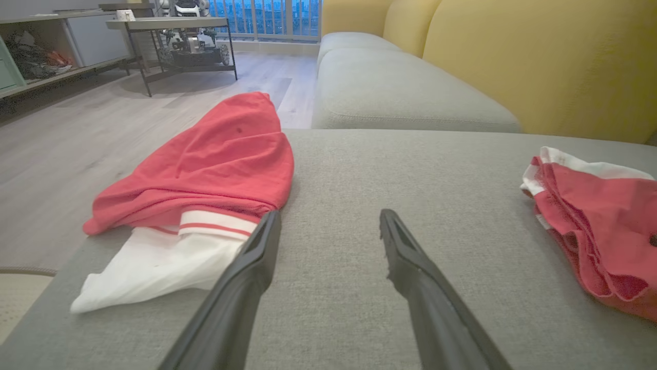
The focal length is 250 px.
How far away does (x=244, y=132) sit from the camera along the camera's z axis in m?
0.28

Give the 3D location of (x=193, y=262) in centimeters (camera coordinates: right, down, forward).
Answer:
(-9.8, 6.2, 18.5)

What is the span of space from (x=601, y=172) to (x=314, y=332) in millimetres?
306

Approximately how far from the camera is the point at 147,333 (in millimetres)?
170

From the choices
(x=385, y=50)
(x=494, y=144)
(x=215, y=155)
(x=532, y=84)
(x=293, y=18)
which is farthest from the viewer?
(x=293, y=18)

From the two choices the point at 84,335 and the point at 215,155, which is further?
the point at 215,155

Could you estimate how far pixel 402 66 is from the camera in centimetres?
102.7

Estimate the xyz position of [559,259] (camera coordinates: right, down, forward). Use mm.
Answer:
(209, 73, 218)

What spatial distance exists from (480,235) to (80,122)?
190.6 cm

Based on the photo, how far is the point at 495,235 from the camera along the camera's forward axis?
0.782 ft

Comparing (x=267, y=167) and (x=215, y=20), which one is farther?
(x=215, y=20)

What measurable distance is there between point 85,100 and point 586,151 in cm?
241.9

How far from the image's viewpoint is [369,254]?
220mm

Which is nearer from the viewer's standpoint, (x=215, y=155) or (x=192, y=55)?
(x=215, y=155)

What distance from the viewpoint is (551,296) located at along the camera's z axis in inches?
7.59

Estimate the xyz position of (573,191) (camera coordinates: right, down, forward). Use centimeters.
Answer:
(22.6, 1.2, 22.2)

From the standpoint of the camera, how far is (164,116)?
4.661ft

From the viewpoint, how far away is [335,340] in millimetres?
169

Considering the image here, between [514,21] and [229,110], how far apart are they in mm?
878

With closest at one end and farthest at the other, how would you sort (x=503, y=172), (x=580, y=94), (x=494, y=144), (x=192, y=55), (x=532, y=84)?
(x=503, y=172) < (x=494, y=144) < (x=580, y=94) < (x=532, y=84) < (x=192, y=55)

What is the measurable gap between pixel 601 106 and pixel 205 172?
0.83 metres

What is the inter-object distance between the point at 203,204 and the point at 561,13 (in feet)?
2.83

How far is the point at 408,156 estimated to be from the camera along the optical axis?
1.172 ft
